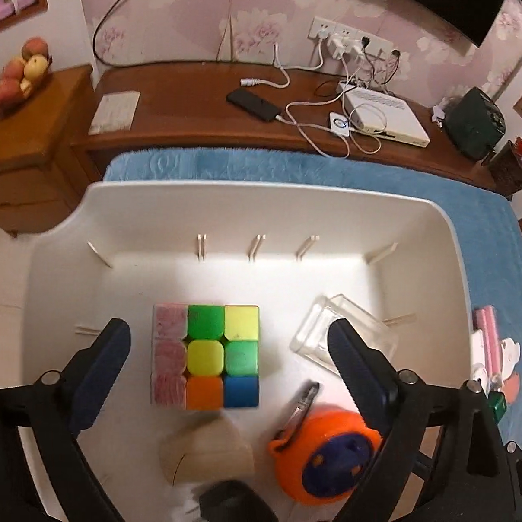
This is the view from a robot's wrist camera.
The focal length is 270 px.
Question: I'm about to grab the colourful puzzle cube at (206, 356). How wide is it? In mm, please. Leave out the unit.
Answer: 18

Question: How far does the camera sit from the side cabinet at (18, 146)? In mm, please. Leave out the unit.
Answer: 451

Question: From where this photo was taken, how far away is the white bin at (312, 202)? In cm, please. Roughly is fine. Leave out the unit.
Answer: 13

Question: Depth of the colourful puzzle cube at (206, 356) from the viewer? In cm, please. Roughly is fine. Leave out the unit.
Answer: 12

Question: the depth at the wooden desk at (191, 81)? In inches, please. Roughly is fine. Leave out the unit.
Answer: 28

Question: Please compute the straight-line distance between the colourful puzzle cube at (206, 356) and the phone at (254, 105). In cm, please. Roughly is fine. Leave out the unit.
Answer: 72

